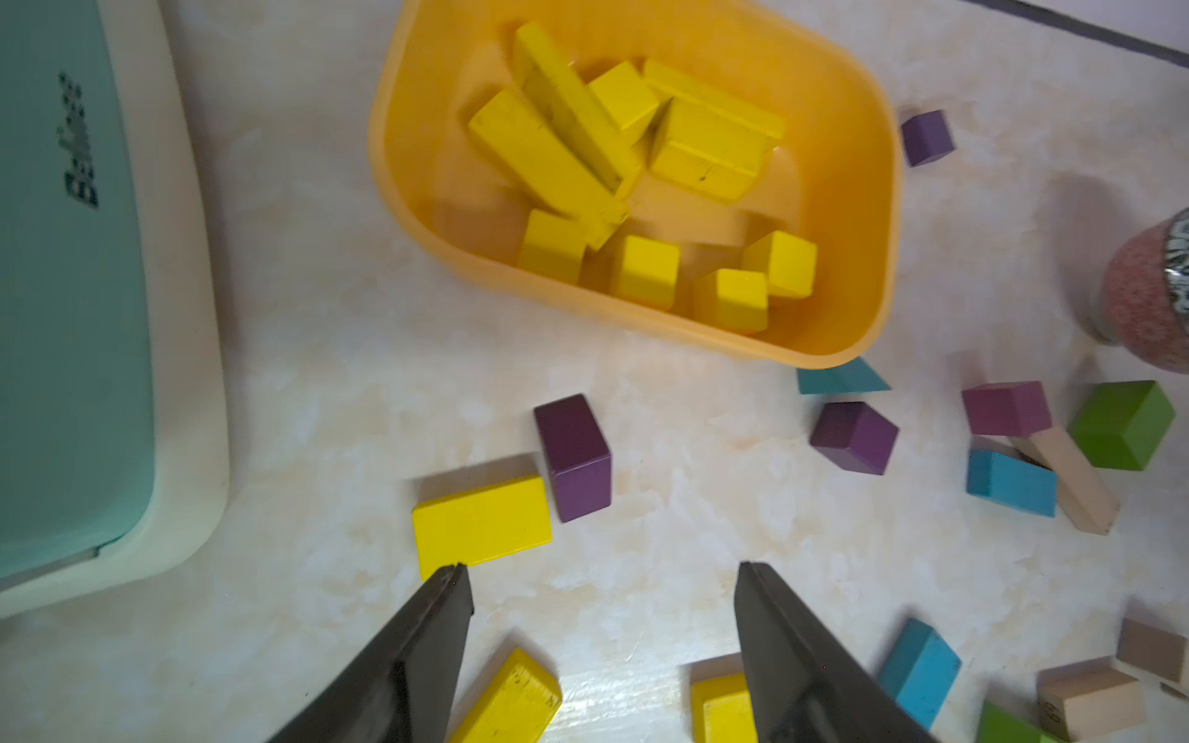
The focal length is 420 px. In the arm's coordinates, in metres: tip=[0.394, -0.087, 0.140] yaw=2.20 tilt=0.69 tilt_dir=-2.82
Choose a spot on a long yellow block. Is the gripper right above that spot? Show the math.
Long yellow block: pixel (472, 527)
Going straight down, the gripper lands at: (545, 510)
Offset right in the image ≈ -0.033 m
Offset up in the image ≈ -0.007 m
Image right, in the arm's axes = (cos(yaw), sin(yaw)) = (cos(2.20), sin(2.20)) = (-0.589, 0.808)
Image up, in the arm's axes = (-sin(yaw), cos(yaw)) = (-0.808, -0.589)
Move = offset right × image right + offset up × image up = -0.033 × (-0.589, 0.808) + (-0.007) × (-0.808, -0.589) = (0.025, -0.023) m
Target = tip + move = (0.394, -0.087) + (0.025, -0.023) = (0.419, -0.110) m
Length of the move = √(0.025² + (-0.023)²) = 0.034 m
Lined up (within 0.02 m)? 0.034 ≥ 0.02, so no
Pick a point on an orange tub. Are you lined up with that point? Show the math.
Orange tub: pixel (827, 192)
Going straight down, the gripper lands at: (545, 510)
Offset right in the image ≈ 0.169 m
Offset up in the image ≈ 0.170 m
Image right, in the arm's axes = (cos(yaw), sin(yaw)) = (cos(2.20), sin(2.20)) = (-0.589, 0.808)
Image up, in the arm's axes = (-sin(yaw), cos(yaw)) = (-0.808, -0.589)
Move = offset right × image right + offset up × image up = 0.169 × (-0.589, 0.808) + 0.170 × (-0.808, -0.589) = (-0.237, 0.036) m
Target = tip + move = (0.394, -0.087) + (-0.237, 0.036) = (0.157, -0.051) m
Length of the move = √((-0.237)² + 0.036²) = 0.240 m
Lined up (within 0.02 m)? 0.240 ≥ 0.02, so no
